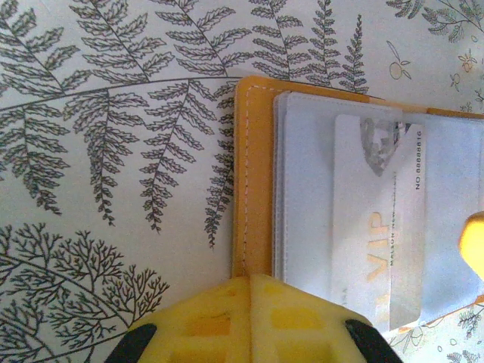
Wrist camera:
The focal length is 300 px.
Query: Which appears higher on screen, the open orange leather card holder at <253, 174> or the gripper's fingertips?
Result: the open orange leather card holder at <253, 174>
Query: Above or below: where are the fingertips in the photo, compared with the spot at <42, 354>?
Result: above
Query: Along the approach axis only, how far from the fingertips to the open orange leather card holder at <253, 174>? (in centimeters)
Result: 1.5
